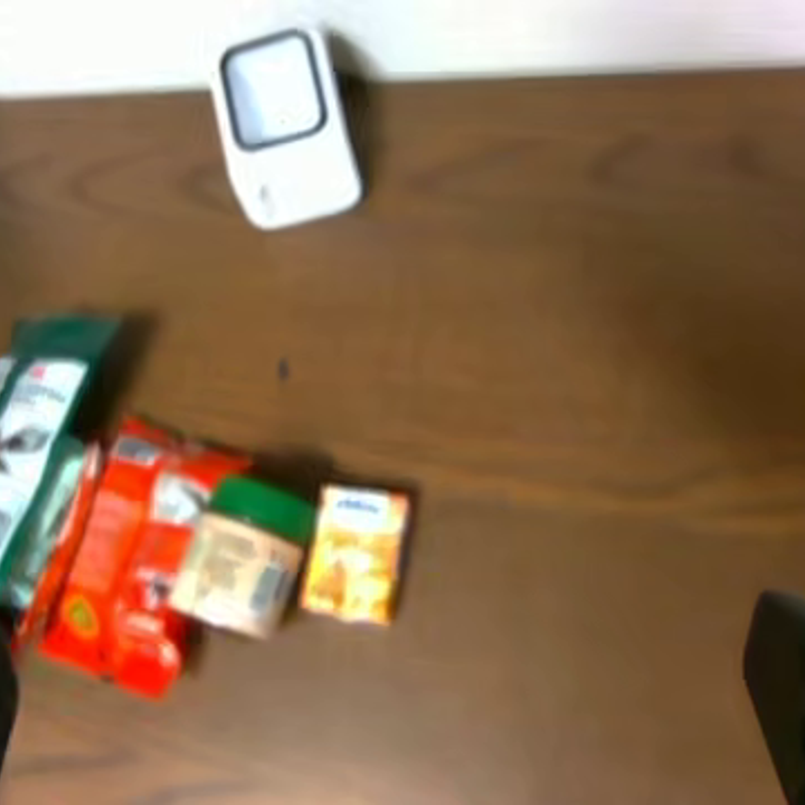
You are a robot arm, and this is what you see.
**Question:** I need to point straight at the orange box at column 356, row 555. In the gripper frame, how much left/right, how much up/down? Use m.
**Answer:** 0.005 metres to the left; 0.192 metres down

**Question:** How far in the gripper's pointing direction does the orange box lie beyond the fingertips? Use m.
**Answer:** approx. 0.282 metres

